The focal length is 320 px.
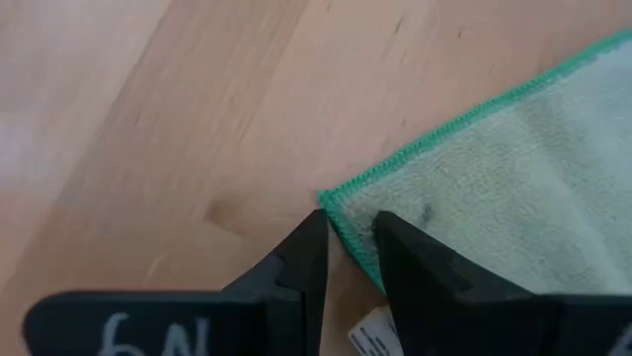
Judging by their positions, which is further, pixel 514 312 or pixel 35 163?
pixel 35 163

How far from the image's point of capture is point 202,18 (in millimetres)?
118

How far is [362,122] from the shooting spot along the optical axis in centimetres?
11.7

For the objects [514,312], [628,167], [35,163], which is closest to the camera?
[514,312]

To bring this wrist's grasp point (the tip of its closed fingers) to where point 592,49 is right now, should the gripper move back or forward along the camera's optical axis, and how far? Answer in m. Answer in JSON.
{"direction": "forward", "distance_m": 0.023}

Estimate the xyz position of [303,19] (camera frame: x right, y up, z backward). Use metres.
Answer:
(-0.005, 0.062, -0.123)

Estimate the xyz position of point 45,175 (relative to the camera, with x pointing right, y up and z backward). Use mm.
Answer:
(-87, 1, -103)

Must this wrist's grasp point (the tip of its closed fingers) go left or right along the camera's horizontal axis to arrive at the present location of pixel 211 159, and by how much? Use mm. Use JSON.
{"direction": "left", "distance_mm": 46}

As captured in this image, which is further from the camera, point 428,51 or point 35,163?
point 428,51

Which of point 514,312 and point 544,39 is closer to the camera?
point 514,312

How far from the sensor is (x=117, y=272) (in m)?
0.100

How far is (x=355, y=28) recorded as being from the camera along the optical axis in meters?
0.124

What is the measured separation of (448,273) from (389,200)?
0.048 m

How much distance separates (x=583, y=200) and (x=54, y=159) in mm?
189

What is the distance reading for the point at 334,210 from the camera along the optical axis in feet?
0.356

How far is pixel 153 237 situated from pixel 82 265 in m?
0.023

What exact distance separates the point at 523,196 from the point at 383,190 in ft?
0.178

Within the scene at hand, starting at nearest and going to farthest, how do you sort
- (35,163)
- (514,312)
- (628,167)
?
(514,312) < (35,163) < (628,167)

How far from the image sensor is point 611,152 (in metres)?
0.125

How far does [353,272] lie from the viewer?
10.6 centimetres

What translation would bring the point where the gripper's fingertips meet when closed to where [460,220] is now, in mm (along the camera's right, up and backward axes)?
(41, 4, -5)

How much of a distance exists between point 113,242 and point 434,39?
0.452 ft

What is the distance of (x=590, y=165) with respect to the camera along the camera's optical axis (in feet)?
0.405

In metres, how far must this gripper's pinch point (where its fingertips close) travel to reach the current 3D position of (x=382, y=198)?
0.018

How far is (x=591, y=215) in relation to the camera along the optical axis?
0.120 meters

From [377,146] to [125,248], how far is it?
91mm

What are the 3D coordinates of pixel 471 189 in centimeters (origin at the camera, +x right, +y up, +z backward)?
(5.7, -0.3, -11.7)
